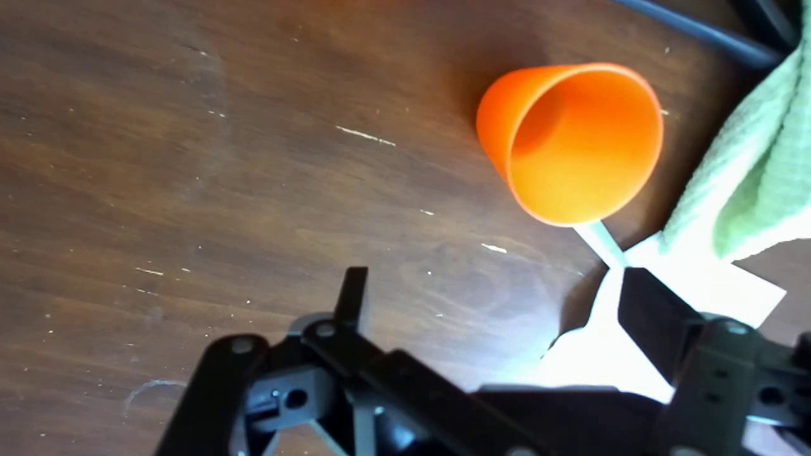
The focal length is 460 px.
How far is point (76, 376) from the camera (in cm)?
31.6
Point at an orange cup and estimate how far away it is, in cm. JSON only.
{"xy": [585, 145], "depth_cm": 27.4}
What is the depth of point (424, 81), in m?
0.273
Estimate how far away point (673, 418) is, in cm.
7.6
